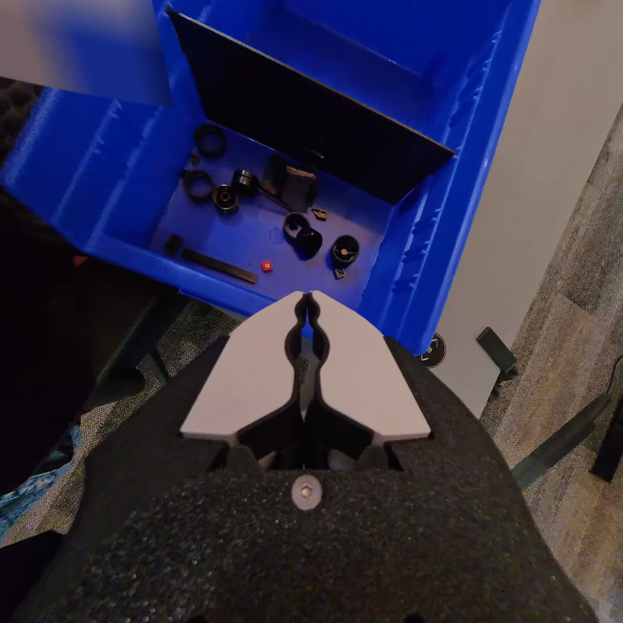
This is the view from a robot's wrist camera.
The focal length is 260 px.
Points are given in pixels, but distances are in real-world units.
A straight line from the point at x=162, y=505 to the point at x=424, y=434 would be 58 mm long.
Of the two, the point at x=566, y=333 and the point at x=424, y=434, the farther is the point at x=566, y=333.
In this image, the depth of the point at x=162, y=505 is roughly 48 mm.
The point at x=519, y=397 appears at a camera distance of 1036 mm.
Looking through the camera, the point at x=579, y=296 is about 1097 mm away.
The estimated depth of the point at x=314, y=199 from the camera is 233 mm.
Between the point at x=314, y=199 and the point at x=566, y=333, the distance is 1362 mm.
The range from the camera to the point at x=209, y=132 is 221 mm.
